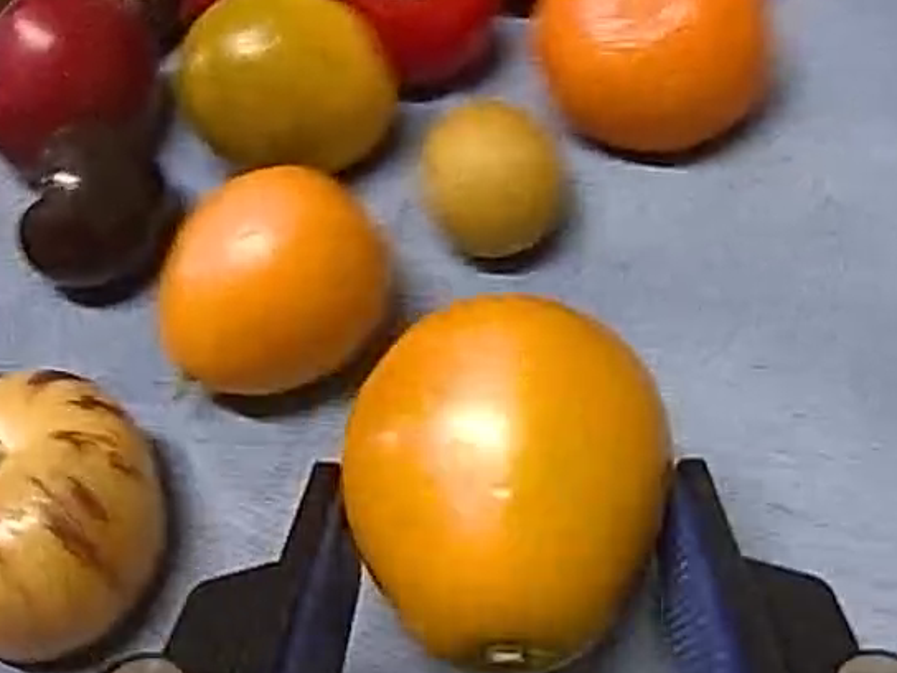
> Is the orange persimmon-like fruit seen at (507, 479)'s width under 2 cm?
No
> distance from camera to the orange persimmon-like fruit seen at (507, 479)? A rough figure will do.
10 cm
